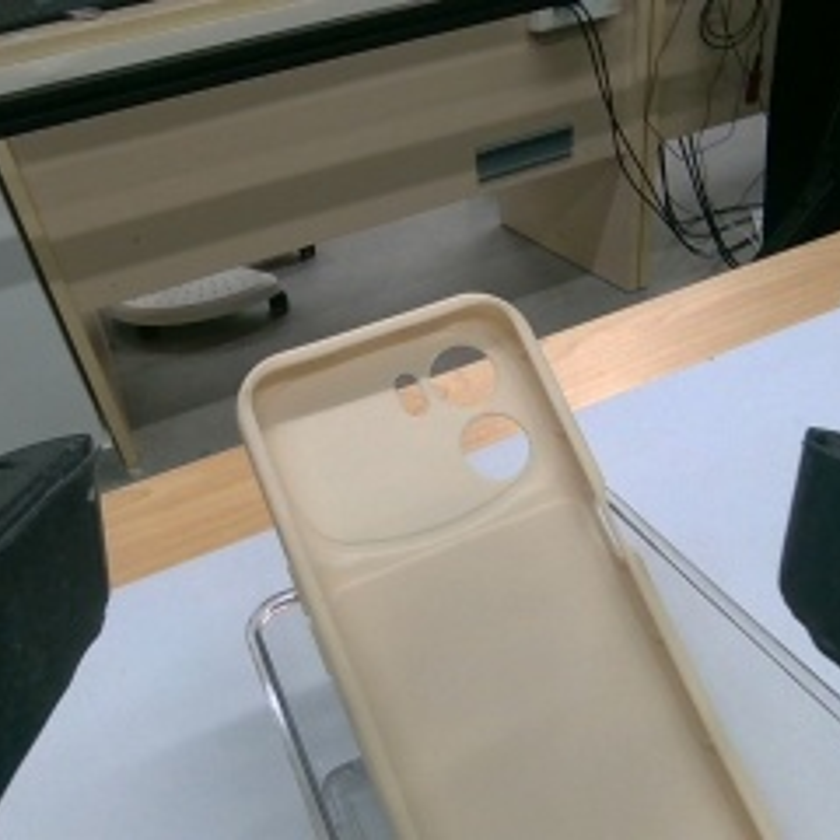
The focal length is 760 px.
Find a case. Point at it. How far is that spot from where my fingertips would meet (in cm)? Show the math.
Where the fingertips would meet: at (430, 469), depth ≈ 11.4 cm
Case: at (537, 733), depth ≈ 17.8 cm
Forward = object depth − fingertip depth = 17.8 − 11.4 = 6.4 cm
Right of the fingertips ≈ 3.1 cm
Down from the fingertips ≈ 6.6 cm
Total distance = √(forward² + right² + down²) = √(6.4² + 3.1² + 6.6²) = 9.7 cm
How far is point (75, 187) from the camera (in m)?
1.204
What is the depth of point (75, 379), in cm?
132.6
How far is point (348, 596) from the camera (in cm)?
18.5
